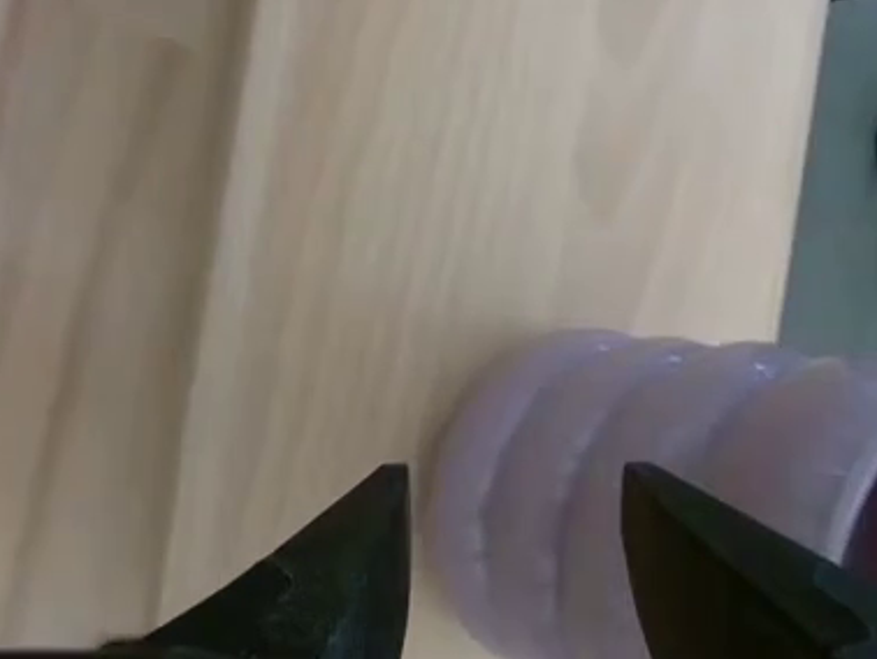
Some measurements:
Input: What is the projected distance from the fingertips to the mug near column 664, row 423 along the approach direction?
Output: 4.4 cm
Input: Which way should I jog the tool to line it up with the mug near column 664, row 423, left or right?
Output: Right
